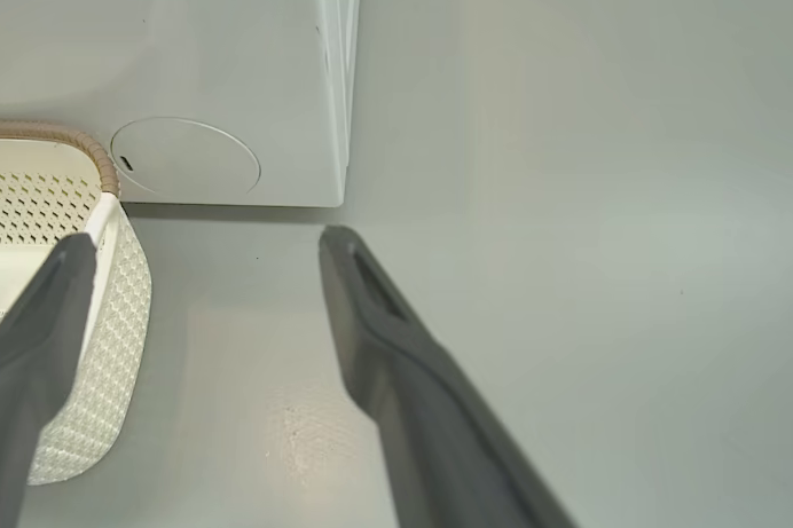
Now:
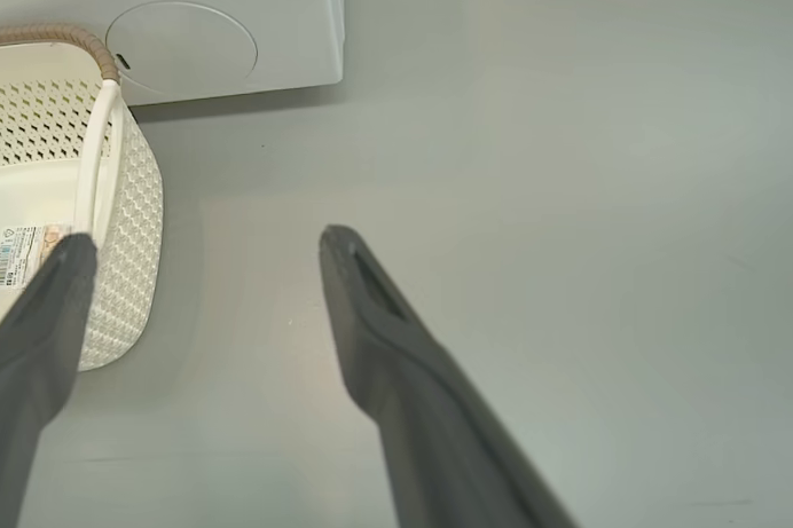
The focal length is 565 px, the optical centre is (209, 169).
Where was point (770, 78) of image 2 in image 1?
[772, 250]
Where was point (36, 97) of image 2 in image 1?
[35, 187]
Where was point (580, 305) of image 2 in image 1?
[569, 474]
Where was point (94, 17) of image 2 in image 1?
[101, 121]
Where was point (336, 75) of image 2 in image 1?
[337, 199]
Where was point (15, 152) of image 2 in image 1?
[8, 233]
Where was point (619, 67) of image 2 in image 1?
[620, 221]
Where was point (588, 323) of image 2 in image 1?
[576, 496]
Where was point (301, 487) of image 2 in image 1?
out of view
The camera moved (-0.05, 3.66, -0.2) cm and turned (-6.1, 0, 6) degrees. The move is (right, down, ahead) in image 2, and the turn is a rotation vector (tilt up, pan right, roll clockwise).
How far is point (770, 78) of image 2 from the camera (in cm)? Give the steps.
In image 1: (772, 250)
Lens distortion: too large to triangulate
Depth by eye ≈ 35.8 cm
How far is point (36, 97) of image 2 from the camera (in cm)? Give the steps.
In image 1: (35, 187)
Lens distortion: small
Without the rotation = (35, 187) rotated by (6.1, 0, -6) degrees = (35, 145)
Parallax in y = 145 - 97 = 48 px
Pixels from centre = 145 - 169 = -24 px
Depth = (focal length · move down - pixels from centre · move ahead) / parallax = (565 · 3.66 - (-24) · (-0.2)) / 48 = (2067.9 - 4.8) / 48 = 2063.1 / 48 = 43.0 cm
